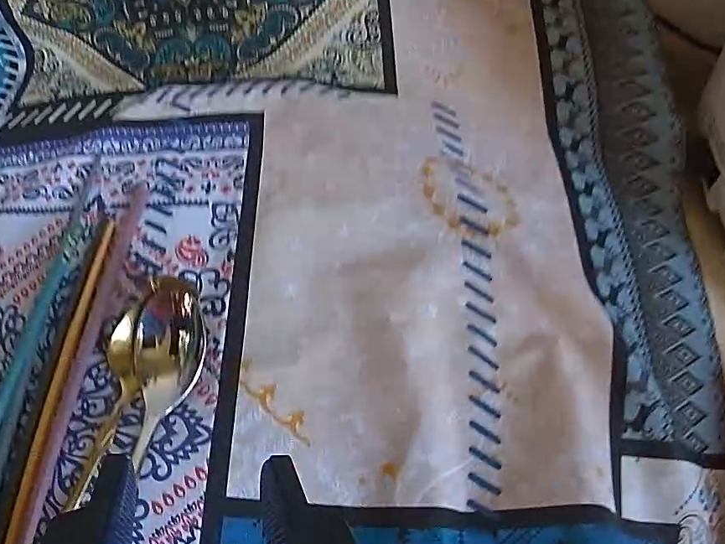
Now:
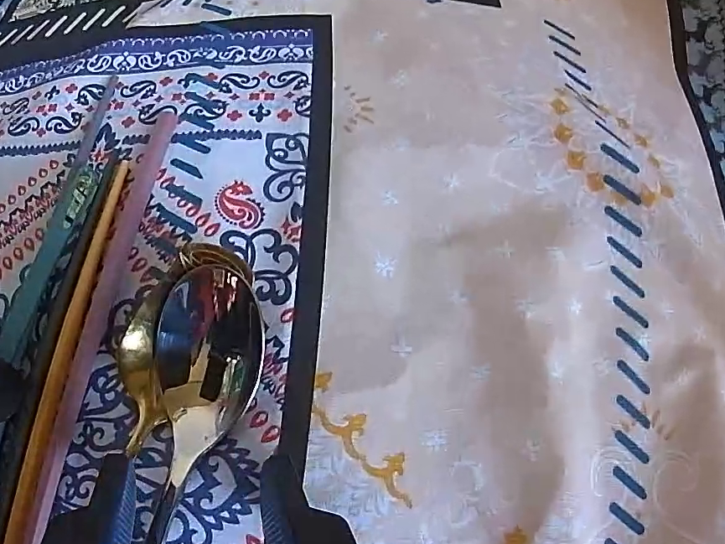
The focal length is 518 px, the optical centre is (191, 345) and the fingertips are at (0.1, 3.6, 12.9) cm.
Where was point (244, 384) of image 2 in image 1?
[192, 368]
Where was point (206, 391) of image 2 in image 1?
[168, 367]
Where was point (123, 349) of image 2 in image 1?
[112, 347]
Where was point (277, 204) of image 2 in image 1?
[218, 251]
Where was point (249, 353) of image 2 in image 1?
[195, 349]
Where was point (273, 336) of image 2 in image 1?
[213, 337]
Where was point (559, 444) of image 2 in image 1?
[418, 403]
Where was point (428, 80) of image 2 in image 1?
[331, 158]
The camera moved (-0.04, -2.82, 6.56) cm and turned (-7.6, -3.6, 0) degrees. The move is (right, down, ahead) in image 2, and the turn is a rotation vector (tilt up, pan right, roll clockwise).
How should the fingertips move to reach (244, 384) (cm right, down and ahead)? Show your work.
Same point in image 1: (192, 368)
Lens distortion: small
Without the rotation = (192, 368) rotated by (7.6, 3.6, 0) degrees = (225, 299)
Disparity in y = 299 - 384 = -85 px
Pixels from centre = 299 - 345 = -46 px
Depth = (focal length * move down - pixels from centre * move ahead) / disparity = (518 * (-2.82) - (-46) * 6.56) / (-85) = (-1460.76 - (-301.76)) / (-85) = -1159 / (-85) = 13.6 cm
Right of the camera = (x - centre x) * depth / focal length = (244 - 191) * 13.6 / 518 = 1.4 cm
Down from the camera = (y - centre y) * depth / focal length = (384 - 345) * 13.6 / 518 = 1.0 cm
Offset = (right, down, depth) - fingertips = (1.4, 1.0, 13.6) - (0.1, 3.6, 12.9) = (1.3, -2.6, 0.7) cm
If I closed now, would that point be between the fingertips? no
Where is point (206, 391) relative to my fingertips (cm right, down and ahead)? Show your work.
Same point in image 1: (168, 367)
Lens distortion: small
Without the rotation = (168, 367) rotated by (7.6, 3.6, 0) degrees = (201, 298)
Disparity in y = 298 - 391 = -93 px
Pixels from centre = 298 - 345 = -47 px
Depth = (focal length * move down - pixels from centre * move ahead) / disparity = (518 * (-2.82) - (-47) * 6.56) / (-93) = (-1460.76 - (-308.32)) / (-93) = -1152.44 / (-93) = 12.4 cm
Right of the camera = (x - centre x) * depth / focal length = (206 - 191) * 12.4 / 518 = 0.4 cm
Down from the camera = (y - centre y) * depth / focal length = (391 - 345) * 12.4 / 518 = 1.1 cm
Offset = (right, down, depth) - fingertips = (0.4, 1.1, 12.4) - (0.1, 3.6, 12.9) = (0.3, -2.5, -0.5) cm
If I closed now, would that point be between the fingertips? no
